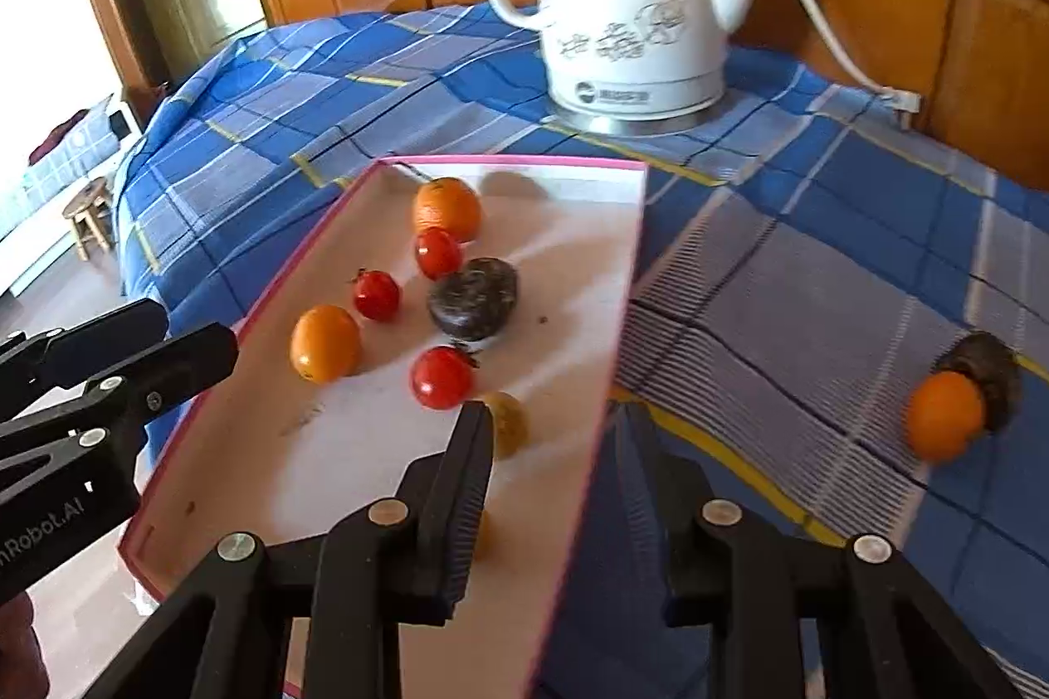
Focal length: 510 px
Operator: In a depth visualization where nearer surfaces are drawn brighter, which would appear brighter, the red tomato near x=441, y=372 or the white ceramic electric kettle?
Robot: the red tomato
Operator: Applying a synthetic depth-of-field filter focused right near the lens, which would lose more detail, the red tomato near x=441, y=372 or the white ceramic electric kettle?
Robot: the white ceramic electric kettle
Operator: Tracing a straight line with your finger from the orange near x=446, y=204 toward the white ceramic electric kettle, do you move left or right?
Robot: right
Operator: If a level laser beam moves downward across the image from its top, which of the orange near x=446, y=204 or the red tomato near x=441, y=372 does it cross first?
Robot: the orange
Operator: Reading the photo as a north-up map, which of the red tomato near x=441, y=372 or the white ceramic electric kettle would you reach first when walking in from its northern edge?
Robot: the white ceramic electric kettle
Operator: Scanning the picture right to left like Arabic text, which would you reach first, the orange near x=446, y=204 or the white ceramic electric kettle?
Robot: the white ceramic electric kettle
